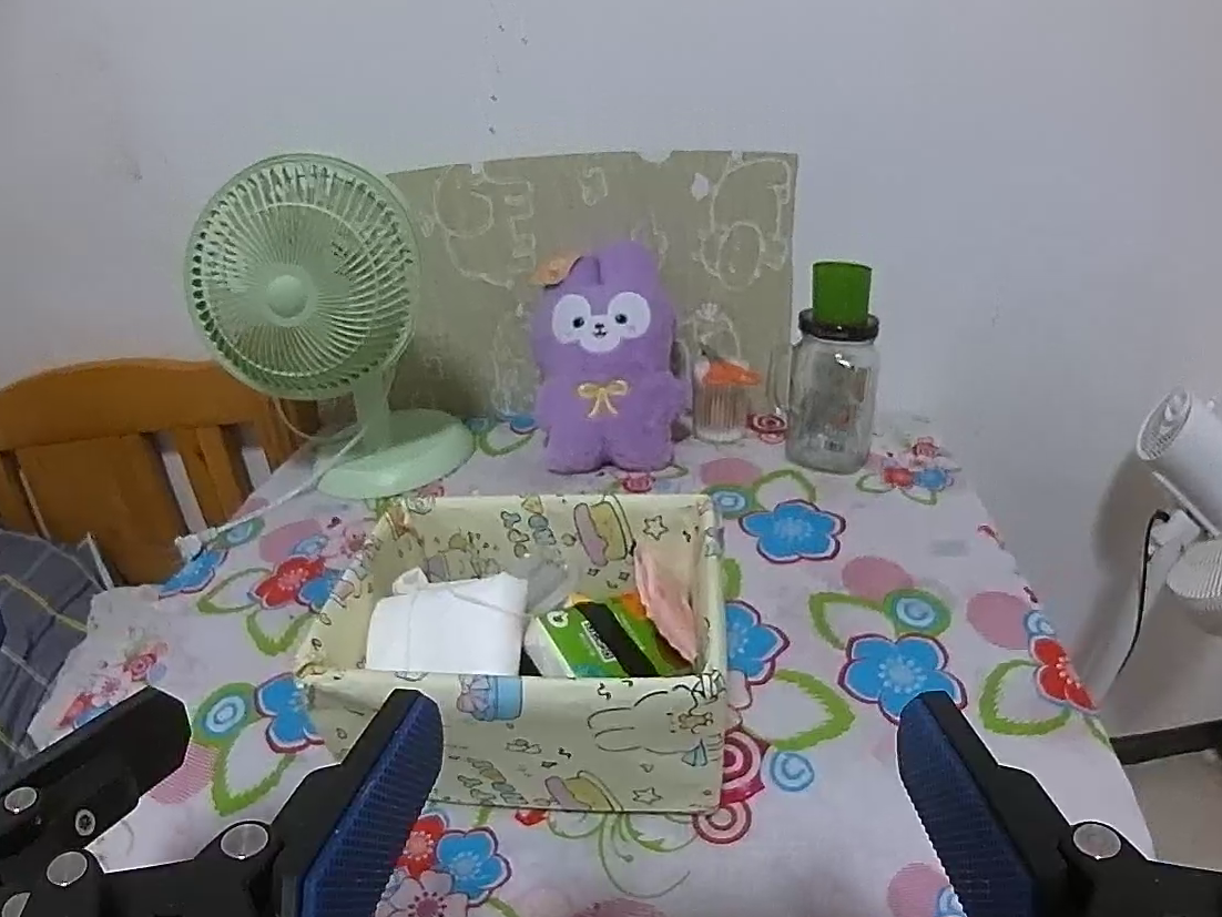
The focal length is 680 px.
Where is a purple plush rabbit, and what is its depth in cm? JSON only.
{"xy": [602, 326], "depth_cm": 60.4}
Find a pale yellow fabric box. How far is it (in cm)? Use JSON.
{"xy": [521, 741], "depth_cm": 28.1}
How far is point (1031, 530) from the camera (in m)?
0.801
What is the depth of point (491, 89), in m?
0.568
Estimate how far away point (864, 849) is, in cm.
29.5
